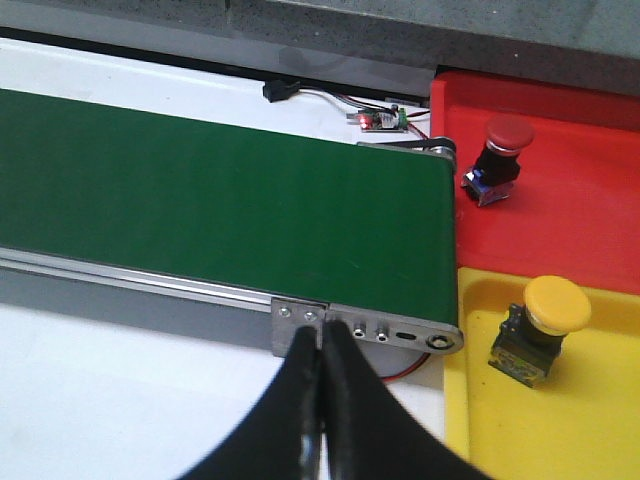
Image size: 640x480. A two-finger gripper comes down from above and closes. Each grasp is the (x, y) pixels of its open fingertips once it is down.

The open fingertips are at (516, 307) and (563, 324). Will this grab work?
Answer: No

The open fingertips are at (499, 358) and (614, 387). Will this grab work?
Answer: No

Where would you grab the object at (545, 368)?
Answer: [[496, 297], [584, 358]]

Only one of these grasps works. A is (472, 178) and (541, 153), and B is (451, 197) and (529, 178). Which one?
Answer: A

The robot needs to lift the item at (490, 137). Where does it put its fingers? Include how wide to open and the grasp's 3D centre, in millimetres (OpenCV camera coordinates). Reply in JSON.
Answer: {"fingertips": [[463, 145], [534, 168]], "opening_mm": 60, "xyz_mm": [151, -60, 413]}

